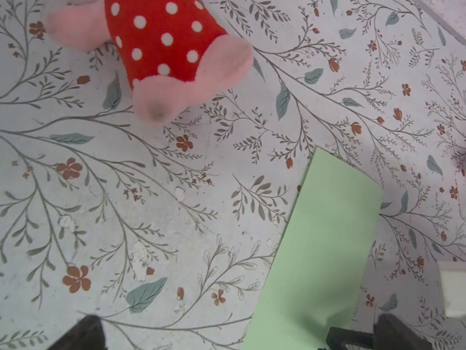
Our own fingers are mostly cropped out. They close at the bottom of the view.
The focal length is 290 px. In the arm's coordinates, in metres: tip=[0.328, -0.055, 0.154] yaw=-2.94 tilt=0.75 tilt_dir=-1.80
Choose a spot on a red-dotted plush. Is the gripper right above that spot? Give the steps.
Red-dotted plush: at (163, 25)
Going straight down, the gripper lands at: (172, 272)
Error right in the picture ≈ -0.022 m
Error up in the picture ≈ 0.158 m
Picture right, in the arm's axes = (cos(yaw), sin(yaw)) = (cos(-2.94), sin(-2.94)) = (-0.980, -0.200)
Picture up, in the arm's axes = (-sin(yaw), cos(yaw)) = (0.200, -0.980)
Move = error right · picture right + error up · picture up = -0.022 · (-0.980, -0.200) + 0.158 · (0.200, -0.980) = (0.053, -0.150) m
New position = tip + move = (0.328, -0.055) + (0.053, -0.150) = (0.381, -0.205) m
Length of the move = √(0.053² + (-0.150)²) = 0.159 m
Lined up (within 0.02 m)? 0.159 ≥ 0.02, so no
